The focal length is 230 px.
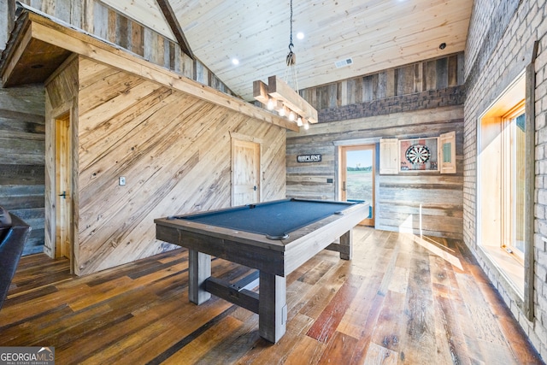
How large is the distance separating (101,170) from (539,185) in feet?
13.7

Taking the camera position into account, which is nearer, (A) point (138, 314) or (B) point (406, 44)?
(A) point (138, 314)

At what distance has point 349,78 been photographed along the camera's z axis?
5121 millimetres

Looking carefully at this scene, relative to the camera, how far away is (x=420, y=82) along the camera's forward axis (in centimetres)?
448

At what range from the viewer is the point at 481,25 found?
287cm

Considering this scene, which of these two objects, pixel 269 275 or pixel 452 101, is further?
pixel 452 101

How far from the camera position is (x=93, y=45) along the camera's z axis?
8.30ft

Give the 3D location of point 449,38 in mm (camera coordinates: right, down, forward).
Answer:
(2957, -2420, 3828)

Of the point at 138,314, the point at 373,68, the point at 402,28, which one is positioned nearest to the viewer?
the point at 138,314

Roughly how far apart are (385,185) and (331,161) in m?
1.33

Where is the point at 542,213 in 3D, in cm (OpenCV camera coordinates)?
(183, 21, 155)

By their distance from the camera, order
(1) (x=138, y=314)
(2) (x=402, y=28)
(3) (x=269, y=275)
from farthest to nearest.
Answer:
(2) (x=402, y=28) → (1) (x=138, y=314) → (3) (x=269, y=275)

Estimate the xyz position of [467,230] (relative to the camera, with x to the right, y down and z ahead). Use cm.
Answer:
(319, 79, 375)

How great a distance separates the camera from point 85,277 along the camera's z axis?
8.69ft

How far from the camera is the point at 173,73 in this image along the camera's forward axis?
11.0 ft

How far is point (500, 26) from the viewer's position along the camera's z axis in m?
2.25

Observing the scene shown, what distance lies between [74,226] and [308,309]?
2848 millimetres

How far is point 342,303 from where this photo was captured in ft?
7.00

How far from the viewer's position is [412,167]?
463cm

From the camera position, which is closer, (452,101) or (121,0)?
(121,0)

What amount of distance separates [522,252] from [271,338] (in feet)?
9.16

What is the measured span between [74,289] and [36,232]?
1.89 m

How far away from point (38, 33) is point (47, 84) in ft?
5.05
